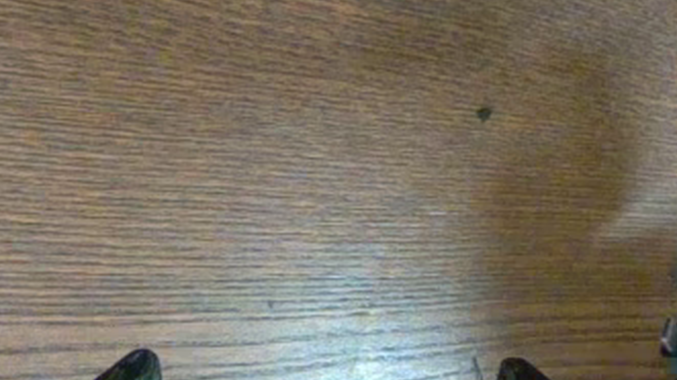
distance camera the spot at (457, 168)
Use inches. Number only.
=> 7.1
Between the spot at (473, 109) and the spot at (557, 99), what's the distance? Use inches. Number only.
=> 1.0
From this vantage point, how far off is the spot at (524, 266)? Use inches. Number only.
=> 7.9
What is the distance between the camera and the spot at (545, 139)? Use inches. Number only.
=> 7.4
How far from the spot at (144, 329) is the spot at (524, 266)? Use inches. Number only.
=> 4.3
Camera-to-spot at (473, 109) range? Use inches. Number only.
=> 6.9
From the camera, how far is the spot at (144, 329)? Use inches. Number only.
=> 6.6
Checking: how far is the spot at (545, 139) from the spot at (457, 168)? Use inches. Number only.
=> 1.1
